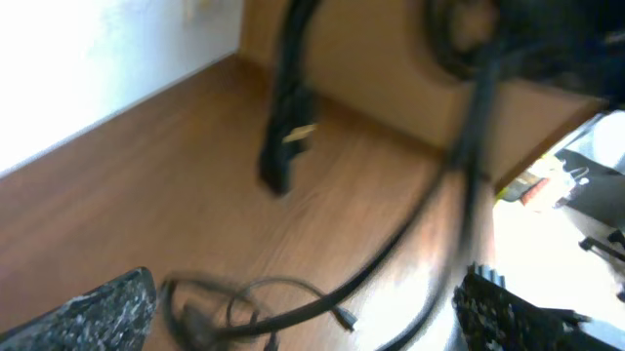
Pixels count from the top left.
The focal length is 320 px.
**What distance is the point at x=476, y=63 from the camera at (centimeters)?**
12.7 cm

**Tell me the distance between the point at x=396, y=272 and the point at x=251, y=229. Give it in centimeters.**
25.9 cm

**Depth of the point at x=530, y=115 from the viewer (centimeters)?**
71.4 cm

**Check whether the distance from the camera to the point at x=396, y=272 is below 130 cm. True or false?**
true

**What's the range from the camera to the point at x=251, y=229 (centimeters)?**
52.7 cm

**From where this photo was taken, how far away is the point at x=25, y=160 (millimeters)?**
498 mm

